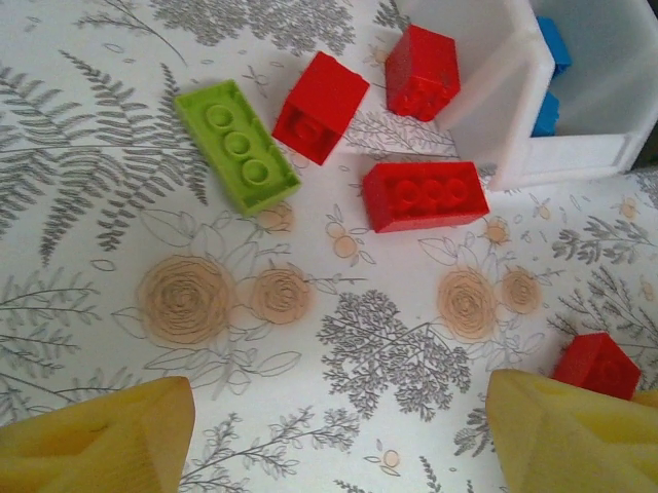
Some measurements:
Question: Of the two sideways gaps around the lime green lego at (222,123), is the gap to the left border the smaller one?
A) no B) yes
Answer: B

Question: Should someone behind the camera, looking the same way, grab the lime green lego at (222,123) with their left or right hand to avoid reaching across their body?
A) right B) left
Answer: B

